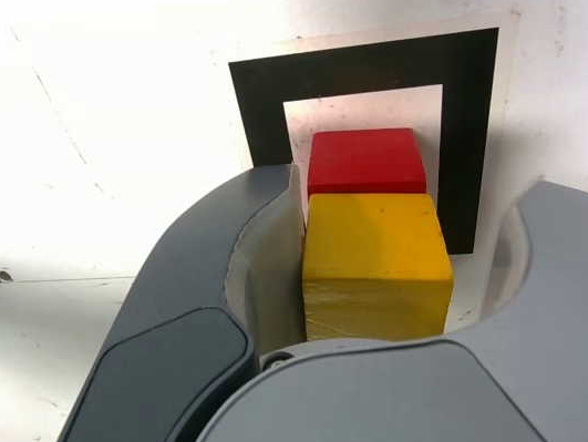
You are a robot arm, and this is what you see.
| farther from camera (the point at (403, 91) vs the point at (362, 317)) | the point at (403, 91) |
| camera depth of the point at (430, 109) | 0.167 m |
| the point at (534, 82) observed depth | 0.157 m |
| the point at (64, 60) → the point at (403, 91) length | 0.133 m |
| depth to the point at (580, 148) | 0.172 m |
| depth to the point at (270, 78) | 0.165 m |
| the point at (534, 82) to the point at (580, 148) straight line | 0.038 m |
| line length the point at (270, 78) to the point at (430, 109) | 0.063 m |
